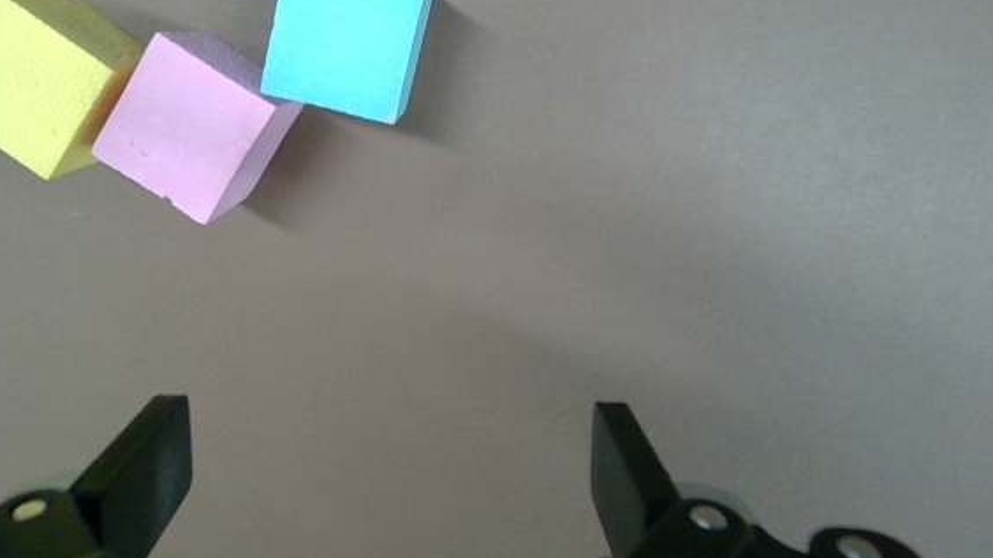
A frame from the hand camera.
Which side of the yellow cube at (30, 78) is the pink cube at (196, 127) on, right or left?
right
Should a hand pushing the pink cube at (196, 127) toward the gripper rest on its left side, camera's view?
yes
